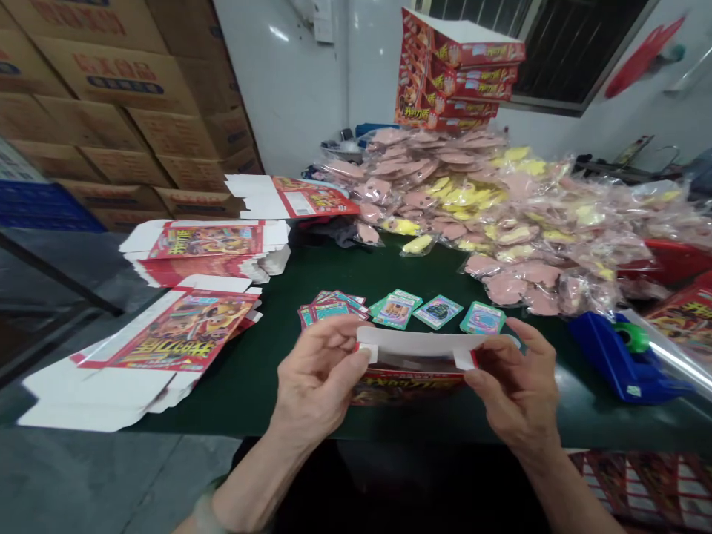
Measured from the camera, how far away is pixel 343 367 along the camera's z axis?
0.17 meters

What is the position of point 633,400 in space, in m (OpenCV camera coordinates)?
(0.365, 0.236, 0.254)

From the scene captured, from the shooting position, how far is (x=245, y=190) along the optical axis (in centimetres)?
65.6

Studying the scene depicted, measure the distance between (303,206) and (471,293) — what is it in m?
0.46

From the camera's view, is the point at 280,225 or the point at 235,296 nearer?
the point at 235,296

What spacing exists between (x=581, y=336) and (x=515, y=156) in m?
0.61

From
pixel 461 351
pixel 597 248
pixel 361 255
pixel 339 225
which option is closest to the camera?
pixel 461 351

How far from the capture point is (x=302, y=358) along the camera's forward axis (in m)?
0.18

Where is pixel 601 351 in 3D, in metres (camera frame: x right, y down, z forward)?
(0.376, 0.174, 0.304)

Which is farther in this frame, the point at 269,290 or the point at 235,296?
the point at 269,290

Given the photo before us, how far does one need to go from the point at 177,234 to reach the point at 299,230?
0.23 metres

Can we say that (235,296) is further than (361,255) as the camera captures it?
No

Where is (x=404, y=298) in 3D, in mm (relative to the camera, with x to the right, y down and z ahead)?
(92, 78, 431)

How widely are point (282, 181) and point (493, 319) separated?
29.00 inches

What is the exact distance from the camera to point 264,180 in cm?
73.3

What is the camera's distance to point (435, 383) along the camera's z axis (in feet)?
0.63

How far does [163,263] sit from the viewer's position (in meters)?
0.44

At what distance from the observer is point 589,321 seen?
1.087ft

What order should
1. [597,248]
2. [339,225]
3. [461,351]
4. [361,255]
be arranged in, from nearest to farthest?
[461,351]
[597,248]
[361,255]
[339,225]

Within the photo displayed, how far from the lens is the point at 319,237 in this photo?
610 mm

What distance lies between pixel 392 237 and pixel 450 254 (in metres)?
0.18

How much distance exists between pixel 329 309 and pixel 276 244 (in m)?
0.19

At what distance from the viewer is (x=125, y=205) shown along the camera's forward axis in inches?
71.92
